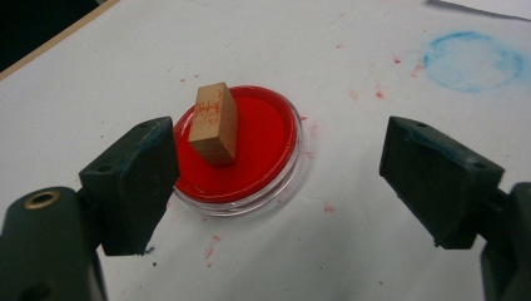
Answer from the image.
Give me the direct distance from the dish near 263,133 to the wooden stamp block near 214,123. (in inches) Best guess: 1.2 inches.
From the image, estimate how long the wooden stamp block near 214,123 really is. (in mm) Maybe 41 millimeters.
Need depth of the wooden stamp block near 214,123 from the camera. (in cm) Around 12.5 centimeters.
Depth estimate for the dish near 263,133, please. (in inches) Maybe 5.8 inches.
